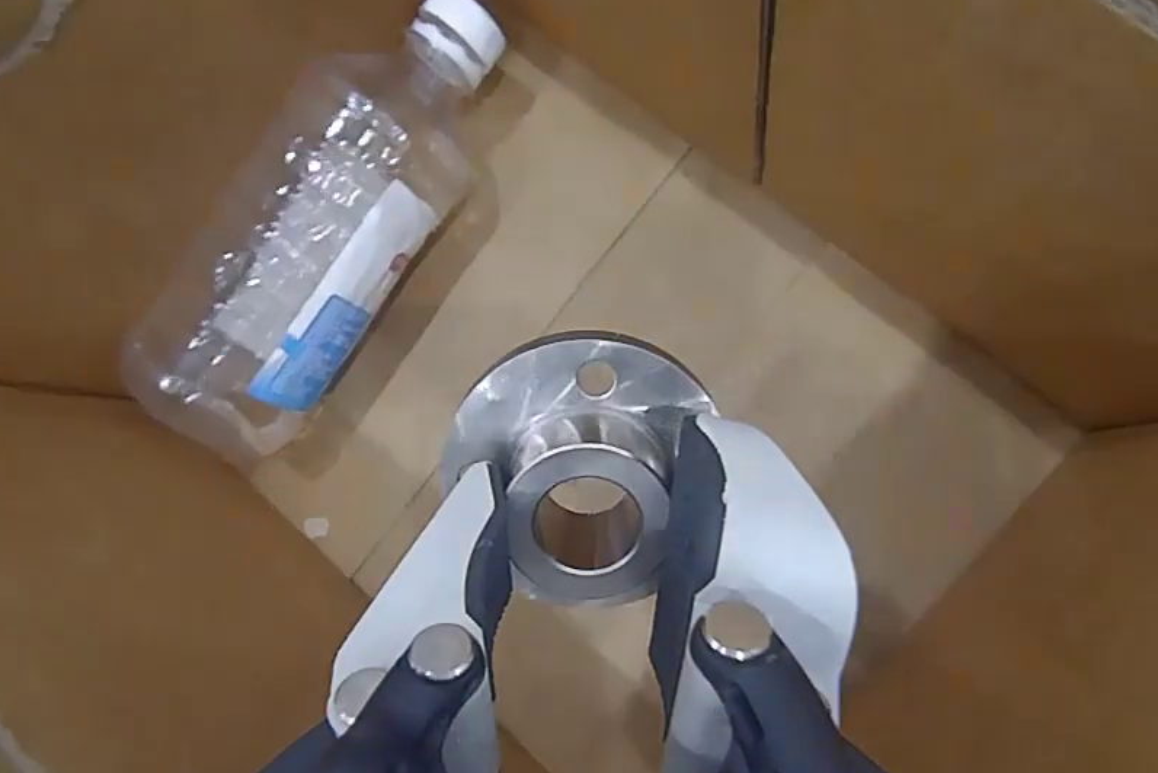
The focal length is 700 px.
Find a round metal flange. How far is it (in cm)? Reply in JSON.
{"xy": [581, 418], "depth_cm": 12.6}
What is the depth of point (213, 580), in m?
0.230
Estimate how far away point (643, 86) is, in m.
0.242
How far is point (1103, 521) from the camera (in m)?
0.176
